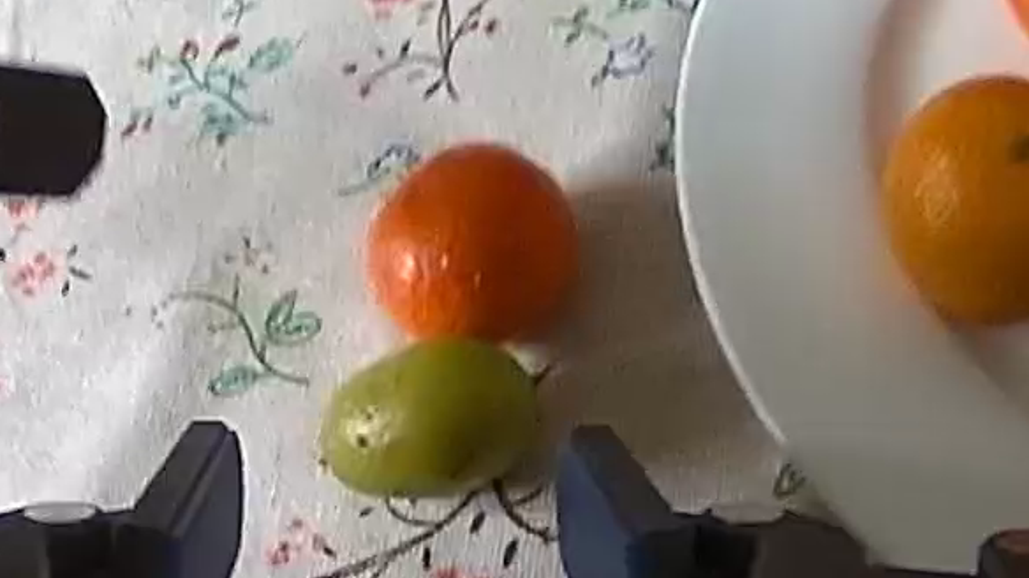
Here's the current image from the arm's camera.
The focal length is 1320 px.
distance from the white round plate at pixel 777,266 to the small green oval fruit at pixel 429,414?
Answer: About 2.1 inches.
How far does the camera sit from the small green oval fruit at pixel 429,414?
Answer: About 7.1 inches.
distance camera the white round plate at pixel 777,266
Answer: About 7.2 inches.
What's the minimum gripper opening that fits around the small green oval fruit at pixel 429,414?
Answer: About 0.9 inches.
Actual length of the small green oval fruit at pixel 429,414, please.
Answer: About 1.2 inches.
